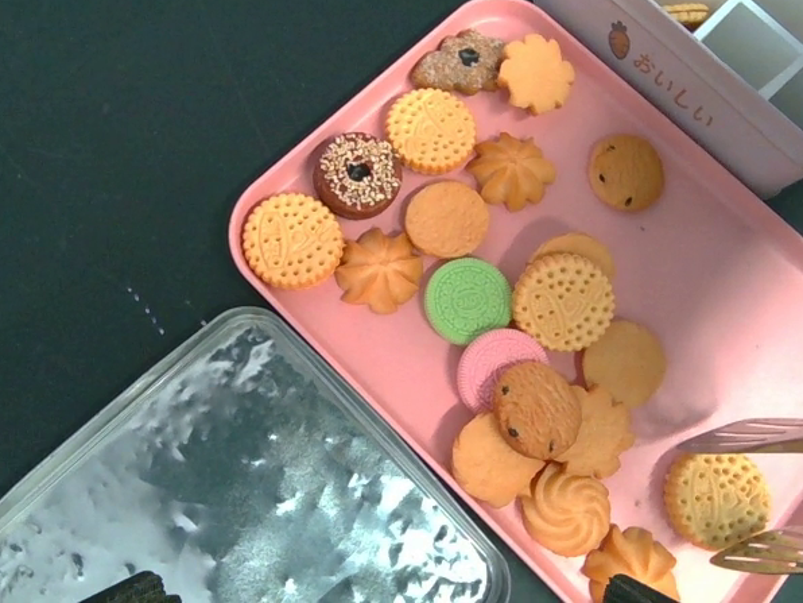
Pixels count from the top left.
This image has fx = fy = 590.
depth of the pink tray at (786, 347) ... 0.299 m.
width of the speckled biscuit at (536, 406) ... 0.042 m.
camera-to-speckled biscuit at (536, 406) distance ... 0.261 m.
